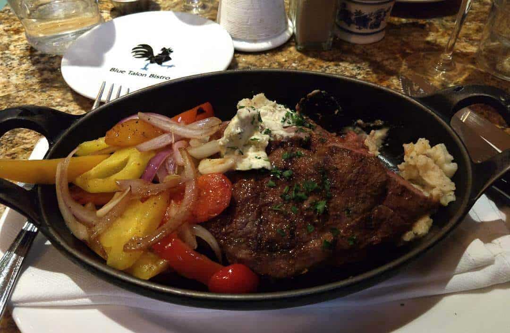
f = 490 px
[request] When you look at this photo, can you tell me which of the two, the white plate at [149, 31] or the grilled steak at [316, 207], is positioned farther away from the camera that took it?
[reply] white plate
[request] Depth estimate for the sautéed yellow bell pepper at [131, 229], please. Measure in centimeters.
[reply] 30.0
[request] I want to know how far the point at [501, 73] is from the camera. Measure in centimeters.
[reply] 49.9
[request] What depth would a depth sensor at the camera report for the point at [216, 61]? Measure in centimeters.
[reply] 50.1
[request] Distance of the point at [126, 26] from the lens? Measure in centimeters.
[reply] 55.5
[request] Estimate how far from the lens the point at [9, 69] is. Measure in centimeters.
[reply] 53.8
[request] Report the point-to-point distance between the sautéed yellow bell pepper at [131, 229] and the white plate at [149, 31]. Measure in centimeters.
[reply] 31.8
